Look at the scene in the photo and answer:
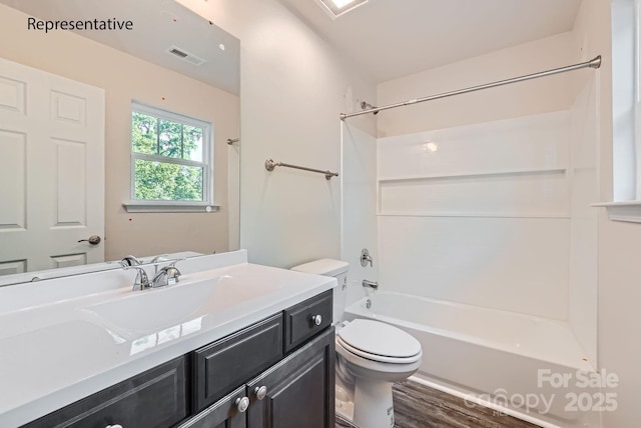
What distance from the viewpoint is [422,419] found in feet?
5.01

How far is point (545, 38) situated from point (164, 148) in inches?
107

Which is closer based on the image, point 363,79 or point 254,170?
point 254,170

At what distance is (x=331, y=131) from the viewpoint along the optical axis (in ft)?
6.79

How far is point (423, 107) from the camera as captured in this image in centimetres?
255

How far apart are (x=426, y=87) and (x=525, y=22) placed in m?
0.80

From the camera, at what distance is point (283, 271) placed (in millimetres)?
1173

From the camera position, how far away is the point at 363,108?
2488mm

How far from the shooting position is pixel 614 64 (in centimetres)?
119

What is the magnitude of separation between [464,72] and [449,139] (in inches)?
23.3

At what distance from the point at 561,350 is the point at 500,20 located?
84.4 inches

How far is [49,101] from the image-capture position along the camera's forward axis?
2.72 feet

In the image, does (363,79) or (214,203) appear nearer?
(214,203)

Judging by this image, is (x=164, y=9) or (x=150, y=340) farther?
(x=164, y=9)

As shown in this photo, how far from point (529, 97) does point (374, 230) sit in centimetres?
164

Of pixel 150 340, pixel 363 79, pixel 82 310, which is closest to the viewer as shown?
pixel 150 340

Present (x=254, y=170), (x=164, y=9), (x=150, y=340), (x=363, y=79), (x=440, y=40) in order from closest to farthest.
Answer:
(x=150, y=340), (x=164, y=9), (x=254, y=170), (x=440, y=40), (x=363, y=79)

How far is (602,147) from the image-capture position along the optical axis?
4.36 feet

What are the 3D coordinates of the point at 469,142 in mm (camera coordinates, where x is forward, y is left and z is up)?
(2311, -1256, 605)

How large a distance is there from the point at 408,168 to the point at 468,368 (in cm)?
165

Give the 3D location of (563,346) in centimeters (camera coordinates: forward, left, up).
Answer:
(167, -148, -81)

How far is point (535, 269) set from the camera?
6.88 ft

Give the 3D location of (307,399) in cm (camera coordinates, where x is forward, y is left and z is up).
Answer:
(92, 4, -63)
